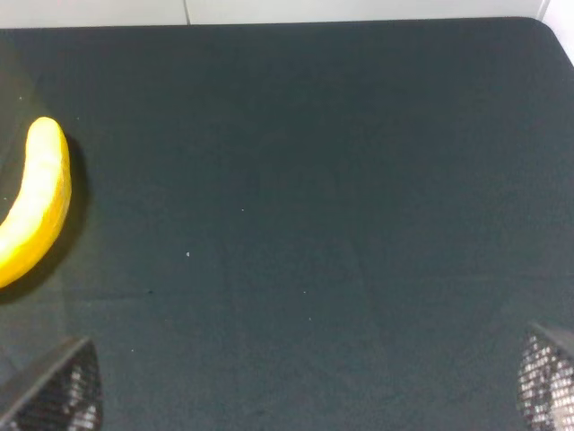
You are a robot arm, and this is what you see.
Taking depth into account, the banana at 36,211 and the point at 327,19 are 39.9 cm apart.
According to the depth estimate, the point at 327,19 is 64.7 cm from the camera.
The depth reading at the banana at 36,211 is 42.2 cm.
